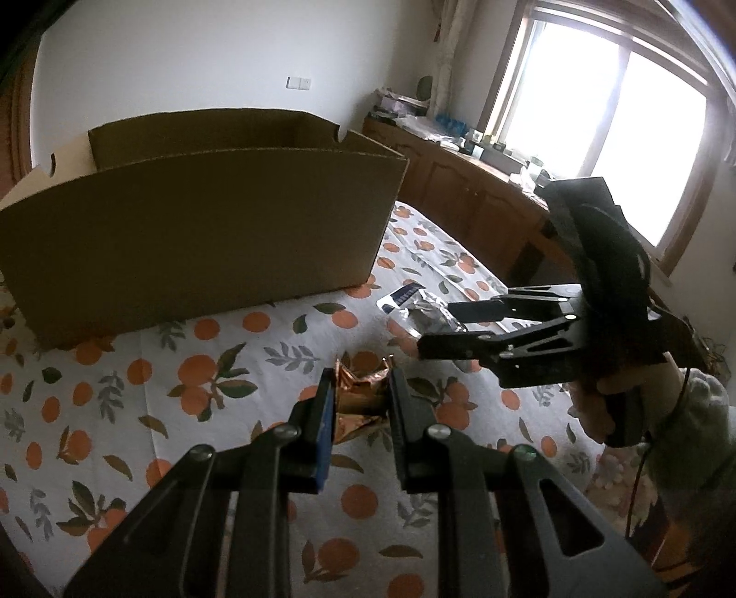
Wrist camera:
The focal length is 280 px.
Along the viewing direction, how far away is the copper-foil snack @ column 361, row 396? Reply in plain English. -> In this image, the depth of the copper-foil snack @ column 361, row 396 is roughly 116 millimetres.
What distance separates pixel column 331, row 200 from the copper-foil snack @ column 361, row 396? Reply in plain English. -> A straight line from pixel column 331, row 200 to the copper-foil snack @ column 361, row 396 would be 129 millimetres long.
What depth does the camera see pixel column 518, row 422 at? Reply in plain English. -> Pixel column 518, row 422 sits 194 millimetres from the camera.
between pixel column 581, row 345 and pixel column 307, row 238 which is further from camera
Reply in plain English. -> Between pixel column 307, row 238 and pixel column 581, row 345, the one that lies farther from the camera is pixel column 307, row 238.
